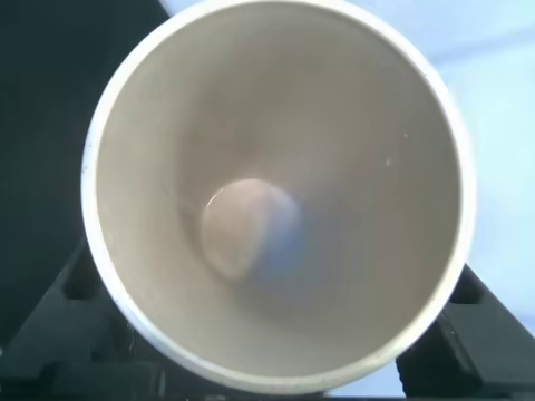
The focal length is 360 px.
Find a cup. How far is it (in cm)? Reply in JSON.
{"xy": [324, 133], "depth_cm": 10.8}
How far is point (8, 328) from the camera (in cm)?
26.4
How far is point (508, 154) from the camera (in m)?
0.336
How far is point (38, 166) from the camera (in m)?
0.278
